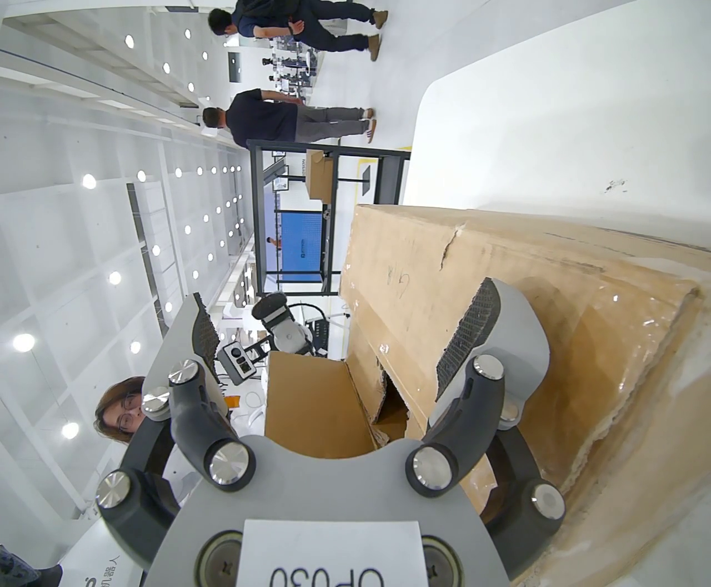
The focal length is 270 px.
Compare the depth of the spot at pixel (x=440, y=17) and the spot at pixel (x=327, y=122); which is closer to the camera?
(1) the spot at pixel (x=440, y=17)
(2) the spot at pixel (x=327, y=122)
1
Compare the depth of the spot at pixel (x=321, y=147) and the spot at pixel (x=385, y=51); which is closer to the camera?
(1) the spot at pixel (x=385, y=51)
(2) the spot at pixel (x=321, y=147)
2
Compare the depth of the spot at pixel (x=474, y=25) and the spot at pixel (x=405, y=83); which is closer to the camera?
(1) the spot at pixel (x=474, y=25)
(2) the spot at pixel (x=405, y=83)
1
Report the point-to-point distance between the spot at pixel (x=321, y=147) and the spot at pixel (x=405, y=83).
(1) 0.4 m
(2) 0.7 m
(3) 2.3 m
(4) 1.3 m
4
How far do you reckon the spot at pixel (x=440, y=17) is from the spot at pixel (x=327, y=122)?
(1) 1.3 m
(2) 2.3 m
1
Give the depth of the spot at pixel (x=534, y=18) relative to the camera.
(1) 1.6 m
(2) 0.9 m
2
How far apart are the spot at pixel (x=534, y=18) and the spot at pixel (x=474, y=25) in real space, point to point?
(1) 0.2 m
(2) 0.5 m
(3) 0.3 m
2
